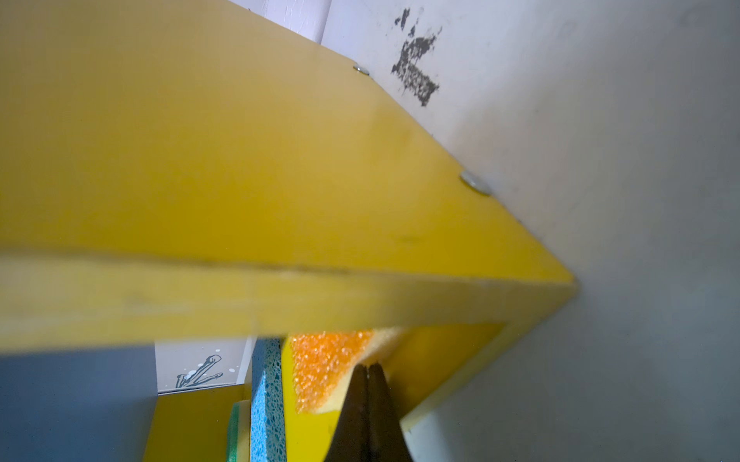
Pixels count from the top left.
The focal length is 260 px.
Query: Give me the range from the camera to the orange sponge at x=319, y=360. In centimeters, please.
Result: Close to 10.4cm.
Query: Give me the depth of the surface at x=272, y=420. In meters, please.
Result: It's roughly 0.207m from the lens.
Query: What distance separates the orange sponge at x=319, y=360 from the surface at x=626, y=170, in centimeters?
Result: Close to 10.6cm.
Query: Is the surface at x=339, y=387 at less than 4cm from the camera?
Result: No.
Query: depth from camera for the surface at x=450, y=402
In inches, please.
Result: That's 3.3in.
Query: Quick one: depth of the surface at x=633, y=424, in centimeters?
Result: Estimated at 5.0cm.
